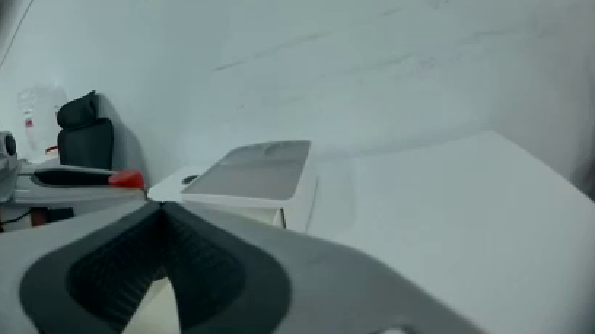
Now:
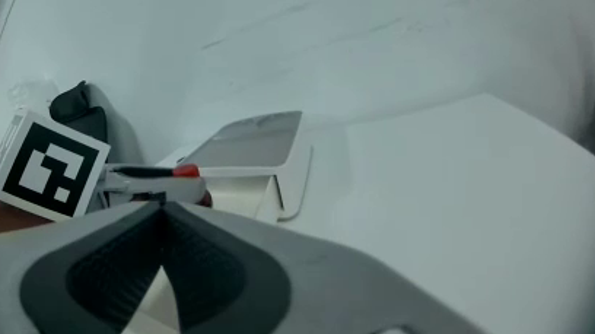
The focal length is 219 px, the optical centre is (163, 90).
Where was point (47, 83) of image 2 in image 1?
[56, 90]
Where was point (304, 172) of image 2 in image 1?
[309, 204]
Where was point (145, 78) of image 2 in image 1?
[155, 93]
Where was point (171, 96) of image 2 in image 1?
[180, 115]
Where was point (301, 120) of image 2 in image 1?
[309, 150]
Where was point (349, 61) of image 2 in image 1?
[360, 93]
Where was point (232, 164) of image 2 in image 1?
[240, 192]
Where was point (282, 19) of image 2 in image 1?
[296, 47]
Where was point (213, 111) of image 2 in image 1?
[221, 133]
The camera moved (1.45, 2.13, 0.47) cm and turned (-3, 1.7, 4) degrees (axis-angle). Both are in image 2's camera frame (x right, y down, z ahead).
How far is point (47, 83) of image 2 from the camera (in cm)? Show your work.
Same point in image 1: (56, 90)
Lens distortion: too large to triangulate
Depth ≈ 136.6 cm
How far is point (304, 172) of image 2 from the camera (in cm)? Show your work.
Same point in image 1: (309, 204)
Lens distortion: too large to triangulate
Depth ≈ 32.8 cm
